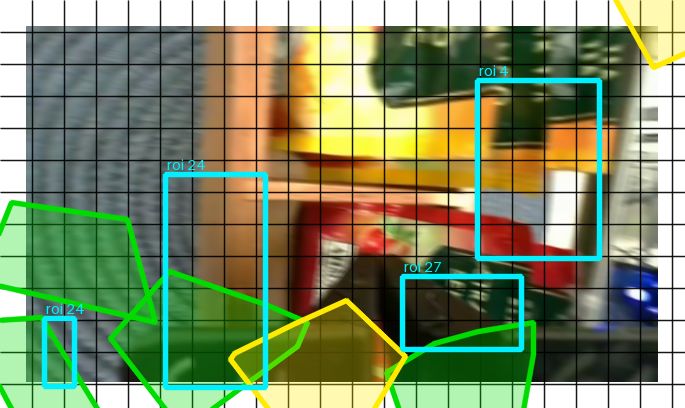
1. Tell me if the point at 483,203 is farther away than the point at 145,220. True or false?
True
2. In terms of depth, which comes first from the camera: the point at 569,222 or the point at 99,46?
Closer: the point at 99,46
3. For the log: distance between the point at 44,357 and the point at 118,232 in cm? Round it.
Roughly 4 cm.
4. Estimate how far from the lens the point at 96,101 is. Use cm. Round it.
I'd say 9 cm.
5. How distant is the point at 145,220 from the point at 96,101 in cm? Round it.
Somewhere around 4 cm.
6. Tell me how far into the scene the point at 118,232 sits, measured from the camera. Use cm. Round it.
10 cm, roughly.
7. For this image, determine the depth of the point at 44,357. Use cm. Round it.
The depth is 9 cm.
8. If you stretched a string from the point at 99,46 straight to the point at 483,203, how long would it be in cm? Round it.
It comes to 18 cm.
